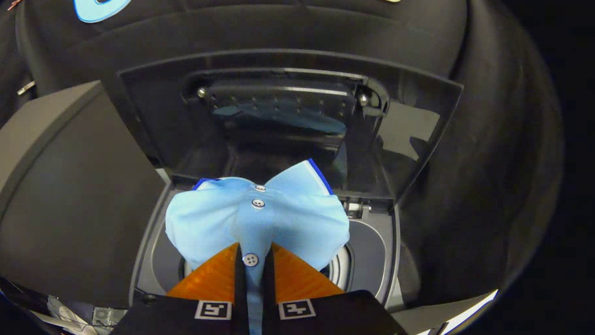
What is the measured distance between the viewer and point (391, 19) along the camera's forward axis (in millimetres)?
423

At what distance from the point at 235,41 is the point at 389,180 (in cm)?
56.9

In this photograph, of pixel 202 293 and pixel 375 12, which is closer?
pixel 202 293

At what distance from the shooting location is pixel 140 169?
316mm

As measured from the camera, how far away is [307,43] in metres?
0.507

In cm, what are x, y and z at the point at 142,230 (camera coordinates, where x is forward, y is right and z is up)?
(31.4, -29.2, -15.4)

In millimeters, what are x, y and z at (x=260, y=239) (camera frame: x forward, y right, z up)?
(137, -23, -57)

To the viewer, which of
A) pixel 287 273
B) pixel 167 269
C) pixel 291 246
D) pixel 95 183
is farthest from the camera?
pixel 167 269

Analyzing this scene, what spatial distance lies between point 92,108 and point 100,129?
0.038 m

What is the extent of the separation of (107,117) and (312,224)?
321 mm

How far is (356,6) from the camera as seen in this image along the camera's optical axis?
400 mm

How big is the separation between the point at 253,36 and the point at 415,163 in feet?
1.796

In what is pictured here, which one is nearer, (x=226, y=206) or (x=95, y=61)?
(x=226, y=206)

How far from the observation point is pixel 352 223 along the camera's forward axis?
12.54 inches

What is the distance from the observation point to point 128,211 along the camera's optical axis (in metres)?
0.276

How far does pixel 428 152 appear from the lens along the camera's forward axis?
0.240 m

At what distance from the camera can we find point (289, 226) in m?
0.156

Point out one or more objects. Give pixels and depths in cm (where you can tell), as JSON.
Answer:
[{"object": "light blue shirt", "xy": [257, 219]}, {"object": "dark washing machine", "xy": [369, 252], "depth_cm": 30.2}, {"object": "broad dark grey panel", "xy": [73, 193]}]
